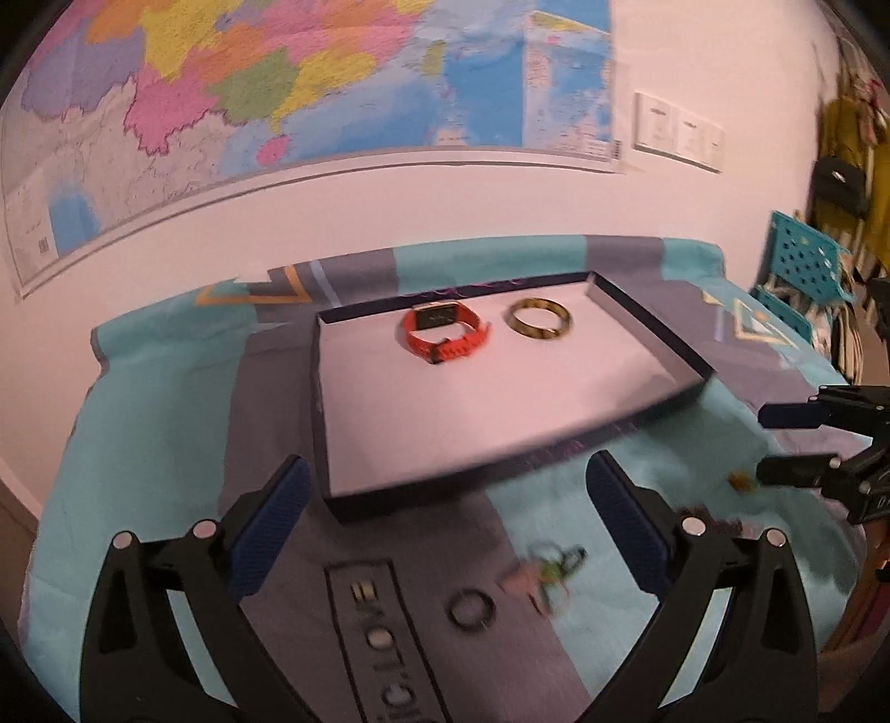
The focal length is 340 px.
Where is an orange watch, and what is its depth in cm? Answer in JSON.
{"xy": [434, 315], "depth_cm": 30.7}
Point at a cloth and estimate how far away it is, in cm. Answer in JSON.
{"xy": [196, 405], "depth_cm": 23.6}
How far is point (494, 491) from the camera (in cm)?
18.8
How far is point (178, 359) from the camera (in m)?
0.288
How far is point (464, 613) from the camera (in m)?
0.132
